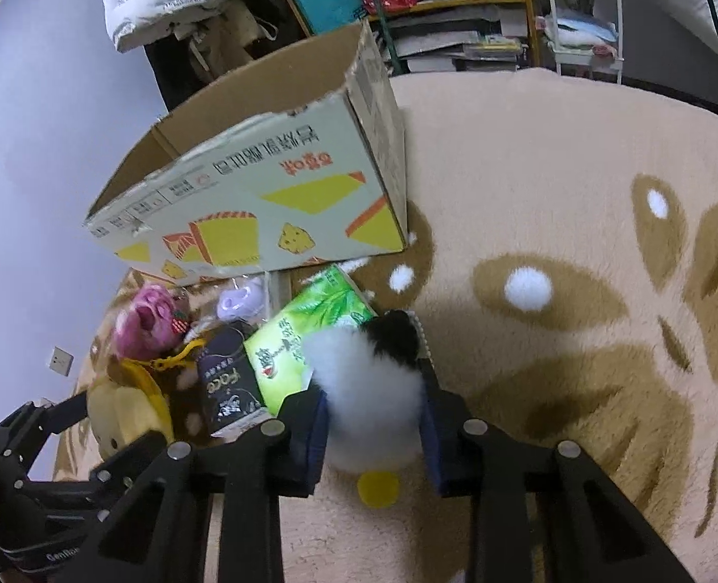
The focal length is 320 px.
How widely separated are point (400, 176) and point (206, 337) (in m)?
0.180

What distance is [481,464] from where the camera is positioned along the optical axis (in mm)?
63

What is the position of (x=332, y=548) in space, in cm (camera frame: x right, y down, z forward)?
(-1.6, 13.4, 12.4)

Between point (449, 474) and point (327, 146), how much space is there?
0.130m

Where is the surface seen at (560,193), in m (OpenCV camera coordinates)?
(0.134, -0.066, 0.172)

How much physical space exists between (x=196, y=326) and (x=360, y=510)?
184 mm

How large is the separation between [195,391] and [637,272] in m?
0.305

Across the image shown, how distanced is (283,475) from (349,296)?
103 millimetres

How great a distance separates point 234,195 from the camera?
6.12 inches

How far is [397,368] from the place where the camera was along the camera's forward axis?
9.3cm

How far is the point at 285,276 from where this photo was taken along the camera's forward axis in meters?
0.218

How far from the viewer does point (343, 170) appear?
14.0 centimetres

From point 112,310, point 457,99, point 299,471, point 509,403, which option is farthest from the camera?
point 112,310

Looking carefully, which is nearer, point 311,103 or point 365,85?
point 311,103

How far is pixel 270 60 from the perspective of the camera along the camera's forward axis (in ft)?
0.657

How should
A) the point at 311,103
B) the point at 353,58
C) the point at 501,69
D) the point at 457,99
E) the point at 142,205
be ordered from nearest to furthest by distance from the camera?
the point at 311,103, the point at 142,205, the point at 353,58, the point at 457,99, the point at 501,69

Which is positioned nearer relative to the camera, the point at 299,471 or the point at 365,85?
the point at 299,471

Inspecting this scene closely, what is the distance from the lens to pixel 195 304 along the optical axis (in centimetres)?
24.5

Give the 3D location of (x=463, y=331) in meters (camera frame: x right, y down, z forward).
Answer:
(0.054, 0.021, 0.157)

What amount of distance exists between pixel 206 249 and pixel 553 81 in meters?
0.381

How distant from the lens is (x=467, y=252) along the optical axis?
0.178 metres

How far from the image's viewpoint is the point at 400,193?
7.40 inches

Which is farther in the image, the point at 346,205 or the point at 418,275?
the point at 418,275
